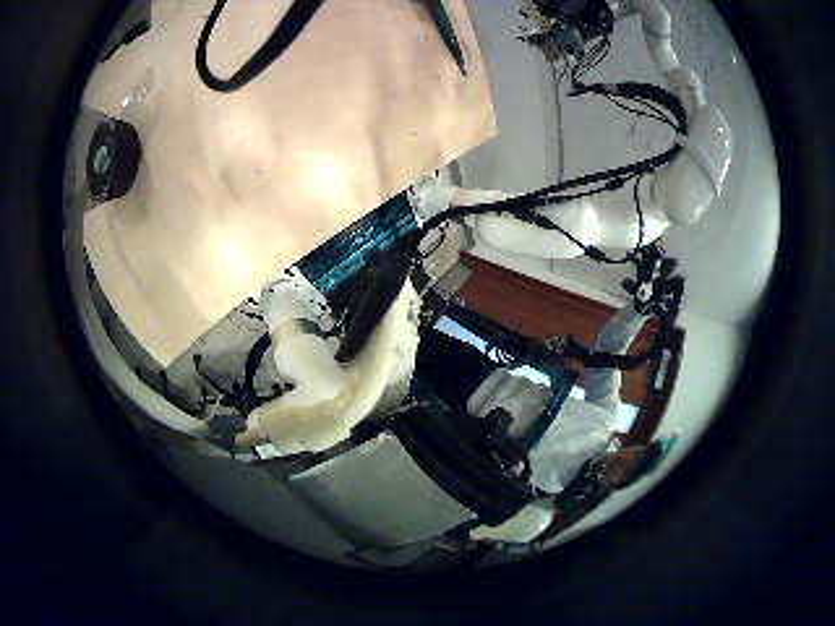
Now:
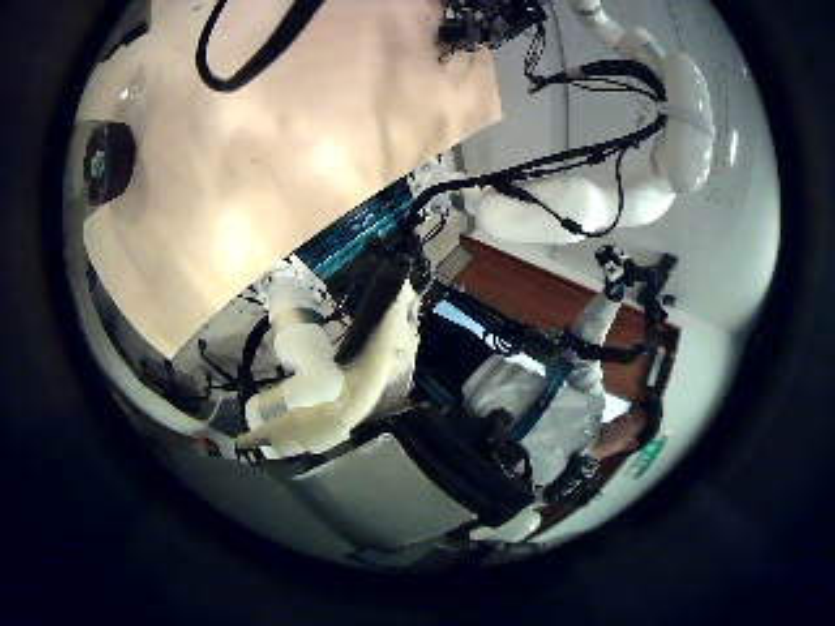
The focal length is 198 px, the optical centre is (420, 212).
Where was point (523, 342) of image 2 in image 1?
[526, 354]
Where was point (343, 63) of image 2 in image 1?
[345, 80]
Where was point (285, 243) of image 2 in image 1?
[286, 255]
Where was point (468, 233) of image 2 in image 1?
[467, 249]
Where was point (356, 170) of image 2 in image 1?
[357, 184]
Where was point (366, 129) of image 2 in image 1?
[367, 143]
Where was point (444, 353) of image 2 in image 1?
[446, 369]
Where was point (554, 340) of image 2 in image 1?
[557, 350]
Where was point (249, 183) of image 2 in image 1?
[251, 193]
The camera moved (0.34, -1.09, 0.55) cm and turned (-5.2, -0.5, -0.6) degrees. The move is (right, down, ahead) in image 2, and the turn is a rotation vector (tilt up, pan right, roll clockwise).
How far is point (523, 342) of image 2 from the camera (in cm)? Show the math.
In image 1: (526, 354)
Lens distortion: too large to triangulate
Depth ≈ 54.2 cm
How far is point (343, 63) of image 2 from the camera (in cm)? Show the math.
In image 1: (345, 80)
Lens distortion: too large to triangulate
Depth ≈ 29.2 cm
